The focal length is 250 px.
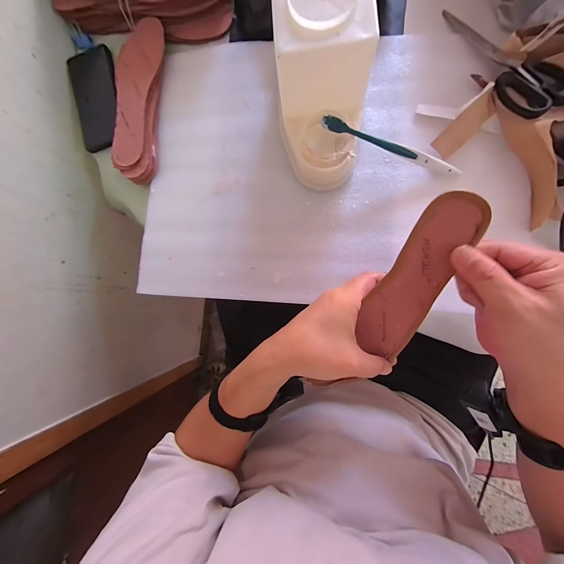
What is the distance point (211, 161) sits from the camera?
1.169 ft

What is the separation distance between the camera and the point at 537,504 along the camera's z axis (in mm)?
278

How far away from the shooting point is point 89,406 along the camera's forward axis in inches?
20.69

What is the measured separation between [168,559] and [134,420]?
0.542 m

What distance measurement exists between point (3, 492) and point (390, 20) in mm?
883

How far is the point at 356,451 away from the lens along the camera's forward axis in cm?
31.0

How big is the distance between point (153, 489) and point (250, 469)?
0.123 metres

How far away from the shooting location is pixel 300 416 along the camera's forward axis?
363 millimetres

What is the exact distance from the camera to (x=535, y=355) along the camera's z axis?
0.643 ft

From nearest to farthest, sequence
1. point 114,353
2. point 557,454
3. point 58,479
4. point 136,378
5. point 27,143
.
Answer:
1. point 557,454
2. point 27,143
3. point 58,479
4. point 114,353
5. point 136,378

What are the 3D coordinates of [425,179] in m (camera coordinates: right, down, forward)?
(0.183, -0.131, 0.319)

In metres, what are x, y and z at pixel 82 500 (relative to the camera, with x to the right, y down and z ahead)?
(-0.401, 0.440, 0.501)

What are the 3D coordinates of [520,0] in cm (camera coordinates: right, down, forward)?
(28.9, -34.1, 30.1)

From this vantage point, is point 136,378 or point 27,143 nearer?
point 27,143

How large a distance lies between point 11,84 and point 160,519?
1.896 ft

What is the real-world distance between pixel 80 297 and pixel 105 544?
409 millimetres

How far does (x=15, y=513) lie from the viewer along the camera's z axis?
0.383 meters

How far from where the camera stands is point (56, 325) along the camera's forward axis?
44.9 cm

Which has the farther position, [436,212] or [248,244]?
[248,244]

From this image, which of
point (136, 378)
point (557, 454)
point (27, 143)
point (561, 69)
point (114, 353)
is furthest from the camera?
point (136, 378)

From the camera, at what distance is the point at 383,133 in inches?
13.15

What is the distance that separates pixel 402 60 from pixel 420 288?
1.069ft

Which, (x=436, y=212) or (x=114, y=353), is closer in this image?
(x=436, y=212)
